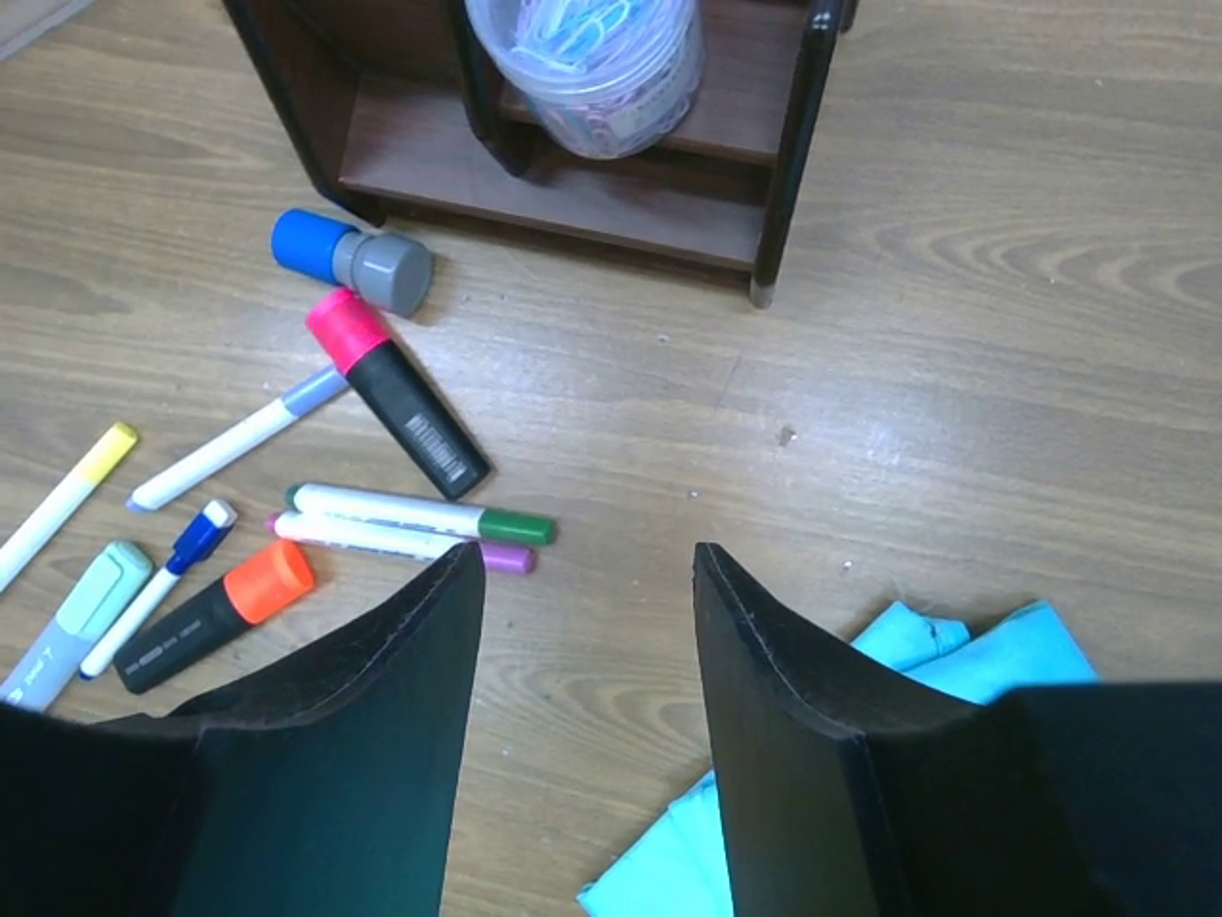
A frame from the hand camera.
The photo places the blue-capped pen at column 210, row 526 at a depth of 13.4 inches.
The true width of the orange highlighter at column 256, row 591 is 1.0 inches.
